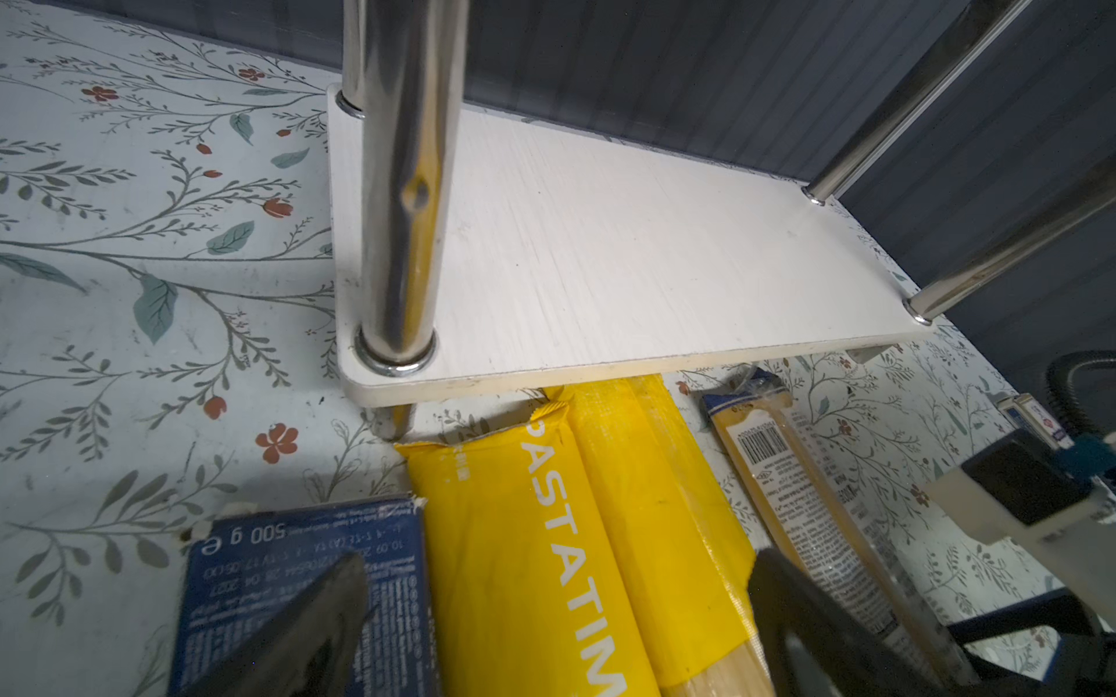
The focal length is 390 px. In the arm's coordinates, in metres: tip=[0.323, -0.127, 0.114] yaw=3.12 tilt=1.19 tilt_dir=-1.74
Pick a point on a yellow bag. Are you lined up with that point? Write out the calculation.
Yellow bag: at (496, 572)
Going straight down, the gripper lands at: (490, 614)
Gap right in the picture: about 0.001 m
Gap up in the picture: about 0.014 m
Picture right, in the arm's axes = (cos(yaw), sin(yaw)) = (cos(3.12), sin(3.12)) = (-1.000, 0.022)
Picture up, in the arm's axes = (-sin(yaw), cos(yaw)) = (-0.022, -1.000)
Move = gap right * picture right + gap up * picture up = 0.001 * (-1.000, 0.022) + 0.014 * (-0.022, -1.000) = (-0.001, -0.014) m
Target = tip + move = (0.323, -0.127) + (-0.001, -0.014) = (0.322, -0.141) m
Distance to move = sqrt((-0.001)^2 + (-0.014)^2) = 0.014 m
Lined up (within 0.02 m)? 0.014 < 0.02, so yes
